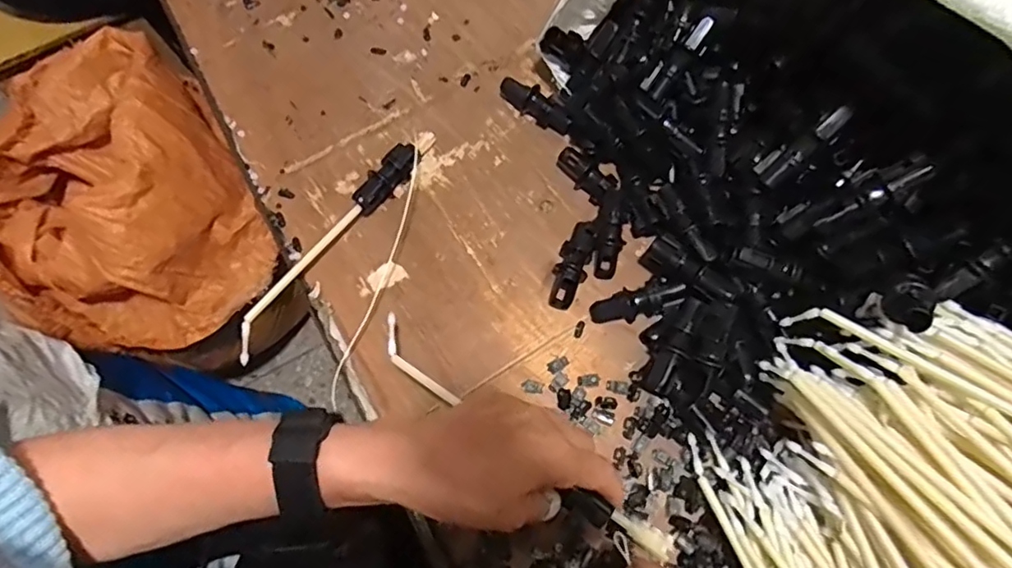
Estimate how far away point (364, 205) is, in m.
0.43
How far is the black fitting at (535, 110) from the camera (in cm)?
48.1
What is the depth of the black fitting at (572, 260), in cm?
43.8
